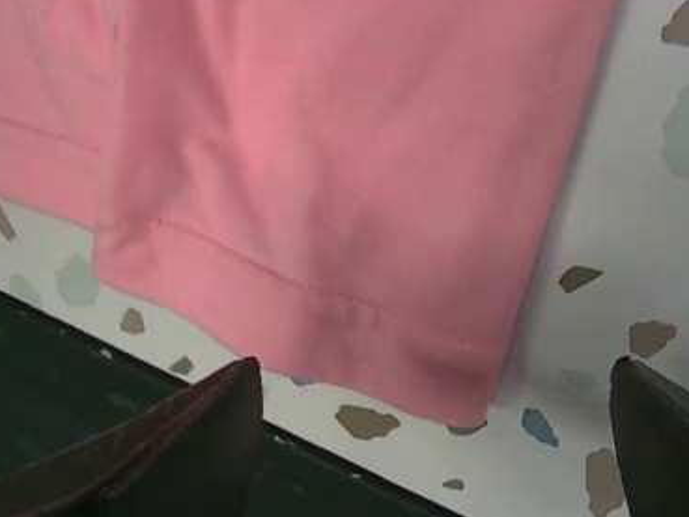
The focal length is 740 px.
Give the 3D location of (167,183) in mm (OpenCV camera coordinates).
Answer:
(-44, -18, 192)

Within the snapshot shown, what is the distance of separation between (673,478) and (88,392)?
0.199 meters

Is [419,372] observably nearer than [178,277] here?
Yes

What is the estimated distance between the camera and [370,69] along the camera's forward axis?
16.6cm

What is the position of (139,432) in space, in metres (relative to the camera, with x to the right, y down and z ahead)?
(-0.029, 0.024, 0.106)

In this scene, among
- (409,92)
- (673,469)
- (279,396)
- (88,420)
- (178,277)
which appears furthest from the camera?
(88,420)

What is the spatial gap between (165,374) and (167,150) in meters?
0.079

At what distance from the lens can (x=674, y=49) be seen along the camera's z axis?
133mm

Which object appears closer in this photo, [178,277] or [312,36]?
[312,36]

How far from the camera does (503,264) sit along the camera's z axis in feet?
0.533

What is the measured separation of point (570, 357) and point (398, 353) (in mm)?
40

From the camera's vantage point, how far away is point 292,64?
0.576 ft

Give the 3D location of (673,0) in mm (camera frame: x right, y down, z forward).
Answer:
(61, -48, 131)

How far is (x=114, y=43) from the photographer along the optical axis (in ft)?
0.649

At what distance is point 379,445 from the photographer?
0.666ft

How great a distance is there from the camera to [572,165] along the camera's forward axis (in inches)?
5.94

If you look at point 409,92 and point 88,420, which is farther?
point 88,420

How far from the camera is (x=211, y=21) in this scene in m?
0.183

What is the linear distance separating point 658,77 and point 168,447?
0.109m

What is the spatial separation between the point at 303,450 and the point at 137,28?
0.121 metres

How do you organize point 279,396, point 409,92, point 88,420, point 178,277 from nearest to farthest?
1. point 409,92
2. point 178,277
3. point 279,396
4. point 88,420

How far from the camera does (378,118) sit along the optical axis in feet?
0.555

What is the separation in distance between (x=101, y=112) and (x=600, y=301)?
5.36 inches
